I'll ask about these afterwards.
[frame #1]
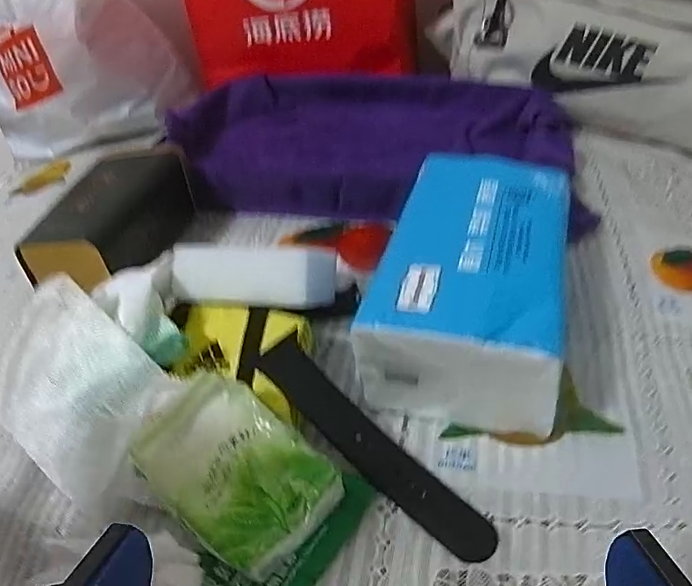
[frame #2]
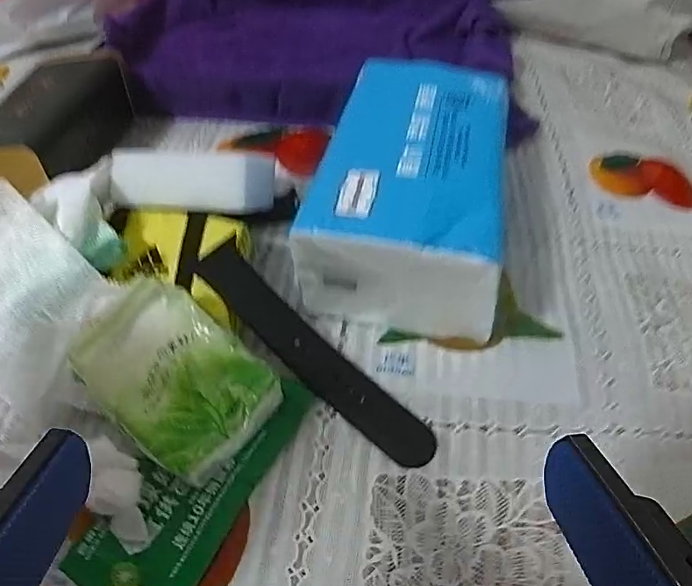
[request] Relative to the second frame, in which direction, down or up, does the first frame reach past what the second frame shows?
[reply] Up.
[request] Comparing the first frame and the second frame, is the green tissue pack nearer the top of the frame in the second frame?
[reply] Yes.
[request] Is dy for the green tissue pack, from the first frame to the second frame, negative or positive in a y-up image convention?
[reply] Positive.
